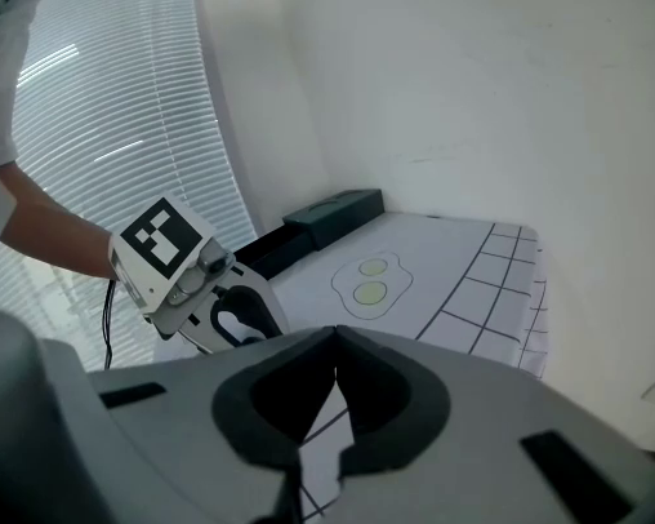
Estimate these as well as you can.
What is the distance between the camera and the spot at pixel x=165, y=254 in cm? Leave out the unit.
13.1
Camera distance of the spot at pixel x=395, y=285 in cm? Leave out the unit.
25.6
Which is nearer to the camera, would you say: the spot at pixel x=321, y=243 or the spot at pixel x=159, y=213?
spot at pixel x=159, y=213
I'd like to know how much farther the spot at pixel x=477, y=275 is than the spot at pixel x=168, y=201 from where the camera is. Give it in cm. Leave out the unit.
7.5
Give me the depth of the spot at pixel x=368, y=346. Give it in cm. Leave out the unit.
8.8
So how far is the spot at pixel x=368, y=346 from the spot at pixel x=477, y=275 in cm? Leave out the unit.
21.5
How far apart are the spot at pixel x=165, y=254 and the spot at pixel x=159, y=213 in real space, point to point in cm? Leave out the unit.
3.6
